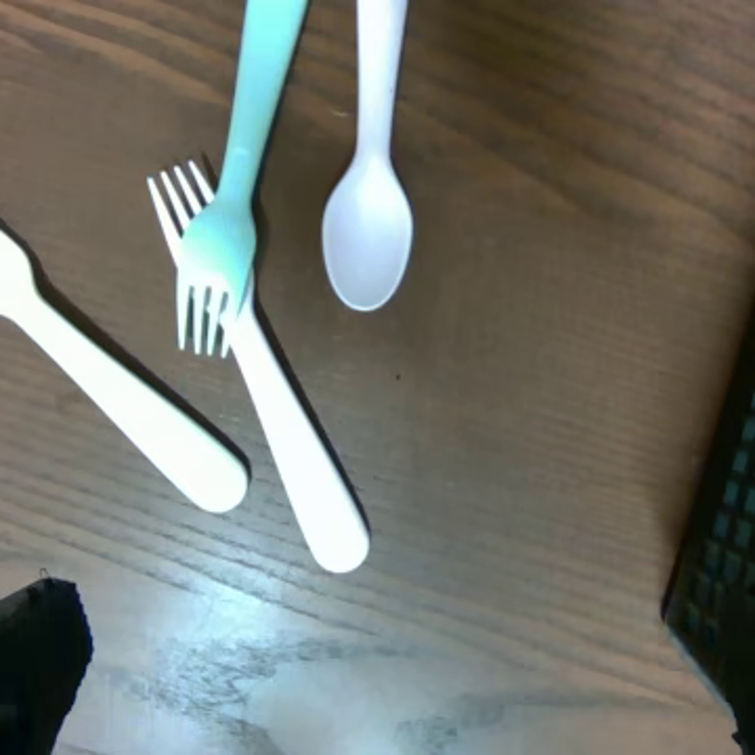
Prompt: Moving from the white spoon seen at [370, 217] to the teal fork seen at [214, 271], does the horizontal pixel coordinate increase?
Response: No.

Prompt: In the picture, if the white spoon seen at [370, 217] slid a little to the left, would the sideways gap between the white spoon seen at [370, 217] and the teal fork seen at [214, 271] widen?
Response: No.

